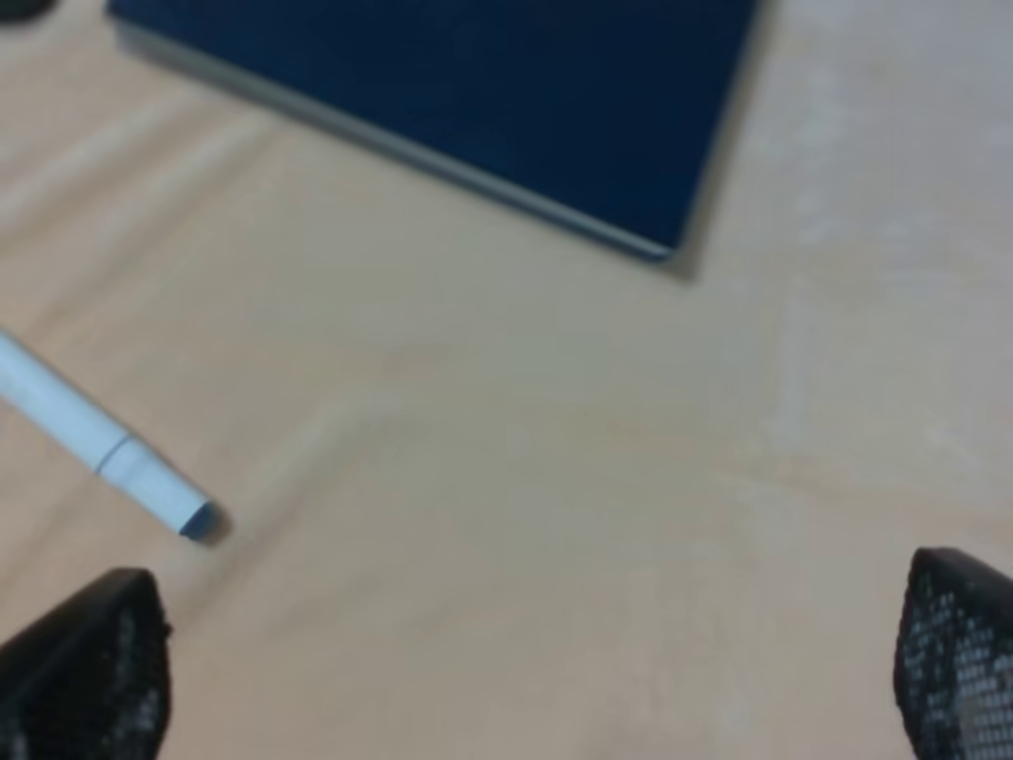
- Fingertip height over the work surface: 207 millimetres
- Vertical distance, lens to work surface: 329 millimetres
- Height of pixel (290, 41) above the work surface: 16 millimetres
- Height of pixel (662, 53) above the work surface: 16 millimetres
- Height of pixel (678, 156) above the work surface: 16 millimetres
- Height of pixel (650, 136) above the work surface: 16 millimetres
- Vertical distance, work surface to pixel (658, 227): 16 millimetres
